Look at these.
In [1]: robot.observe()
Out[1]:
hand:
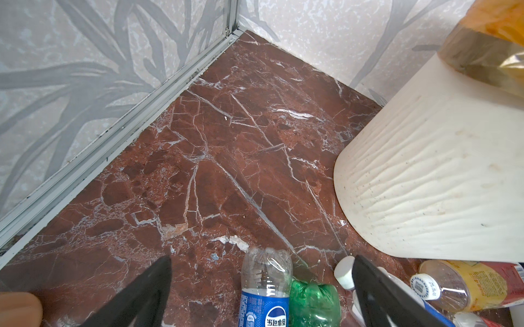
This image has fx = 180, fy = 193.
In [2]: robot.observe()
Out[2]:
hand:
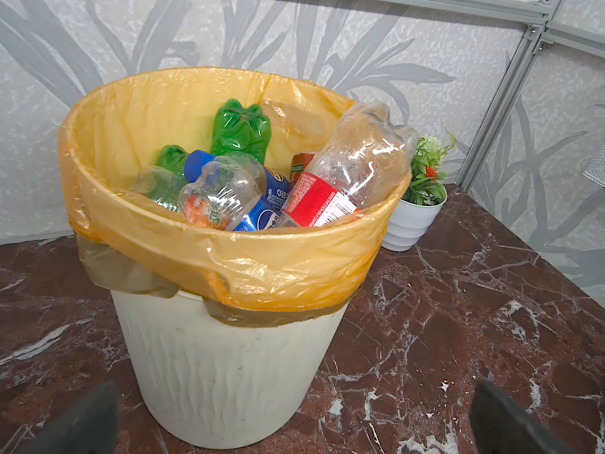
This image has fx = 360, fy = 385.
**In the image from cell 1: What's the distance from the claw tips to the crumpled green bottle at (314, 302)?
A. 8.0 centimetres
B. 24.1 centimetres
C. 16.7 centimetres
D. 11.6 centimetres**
C

